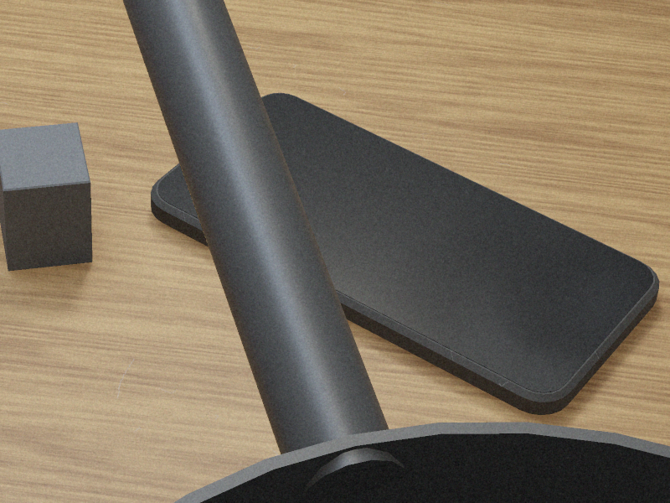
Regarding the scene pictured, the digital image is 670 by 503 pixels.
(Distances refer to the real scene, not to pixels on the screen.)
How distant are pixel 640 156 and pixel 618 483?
0.843 feet

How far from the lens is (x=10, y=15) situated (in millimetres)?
687

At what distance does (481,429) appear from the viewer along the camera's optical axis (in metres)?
0.405

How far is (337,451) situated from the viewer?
15.68 inches

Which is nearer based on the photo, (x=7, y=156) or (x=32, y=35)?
(x=7, y=156)

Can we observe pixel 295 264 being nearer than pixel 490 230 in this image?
Yes

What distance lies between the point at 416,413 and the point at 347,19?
0.588 ft

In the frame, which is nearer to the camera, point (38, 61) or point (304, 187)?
point (304, 187)

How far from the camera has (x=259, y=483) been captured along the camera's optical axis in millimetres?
394

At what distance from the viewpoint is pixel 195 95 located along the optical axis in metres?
0.452

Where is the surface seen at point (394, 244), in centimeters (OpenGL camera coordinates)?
(1.7, 0.2, -60.3)

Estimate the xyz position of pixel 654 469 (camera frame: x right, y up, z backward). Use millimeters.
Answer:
(62, -42, -405)

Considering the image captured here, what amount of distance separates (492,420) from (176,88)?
0.156 metres

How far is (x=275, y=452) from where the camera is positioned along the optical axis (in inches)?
21.73

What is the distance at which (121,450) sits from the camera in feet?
1.802

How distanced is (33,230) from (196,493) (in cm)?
21.5

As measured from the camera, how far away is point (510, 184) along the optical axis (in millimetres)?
639

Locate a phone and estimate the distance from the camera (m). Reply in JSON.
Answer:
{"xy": [448, 261], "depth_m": 0.599}
